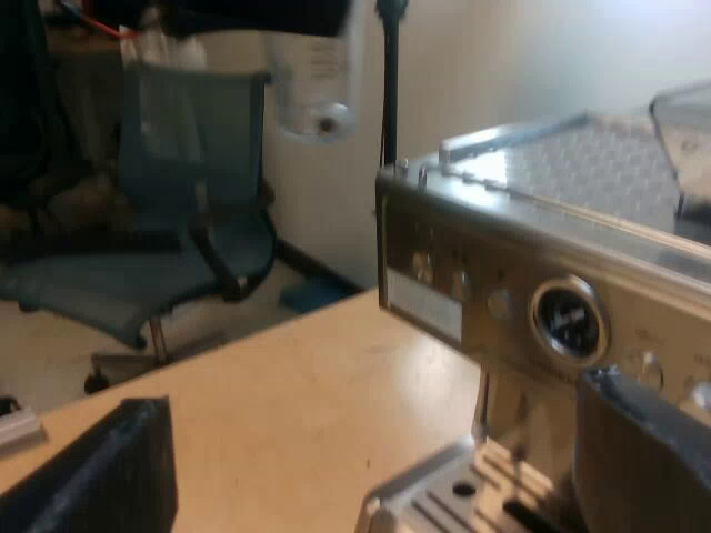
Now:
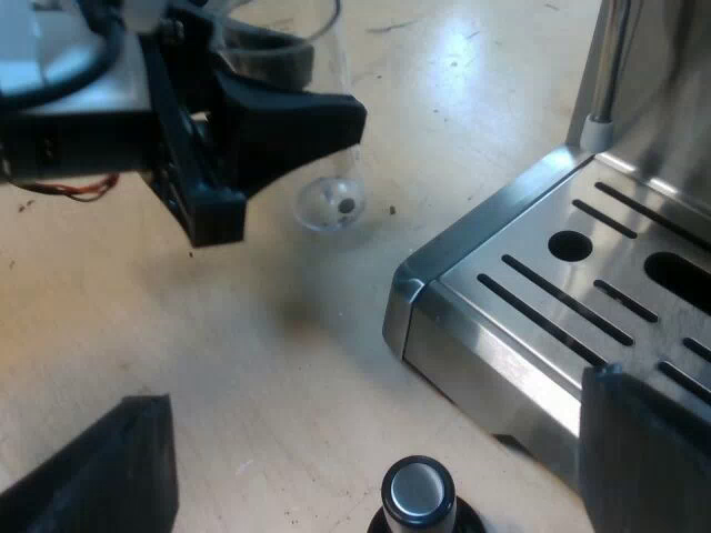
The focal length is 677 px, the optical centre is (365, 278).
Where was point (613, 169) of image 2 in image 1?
[494, 450]
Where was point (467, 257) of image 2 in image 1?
[406, 489]
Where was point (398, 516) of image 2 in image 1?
out of view
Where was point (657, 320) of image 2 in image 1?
out of view
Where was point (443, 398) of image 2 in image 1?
out of view
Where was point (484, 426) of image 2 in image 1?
out of view
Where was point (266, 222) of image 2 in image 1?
[287, 462]
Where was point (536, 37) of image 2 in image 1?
[470, 366]
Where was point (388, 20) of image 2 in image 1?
[379, 343]
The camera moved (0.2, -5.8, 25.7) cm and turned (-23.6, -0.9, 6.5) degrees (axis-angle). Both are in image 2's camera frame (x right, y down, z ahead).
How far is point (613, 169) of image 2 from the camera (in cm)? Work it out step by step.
Match in image 1: (494, 450)
Lens distortion: small
With the camera's turn undone = (494, 450) rotated by (23.6, 0.9, -6.5) degrees = (506, 151)
Shift in x = 506 - 613 = -107 px
Pixels from centre = 506 - 365 = 141 px
Depth = (focal length * move right - pixels from centre * move ahead) / shift = (677 * 0.2 - 141 * 25.7) / (-107) = (135.4 - 3623.7) / (-107) = -3488.3 / (-107) = 32.6 cm
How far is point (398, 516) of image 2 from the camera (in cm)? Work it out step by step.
Match in image 1: out of view, so can't triangulate
Depth ~ 22.2 cm
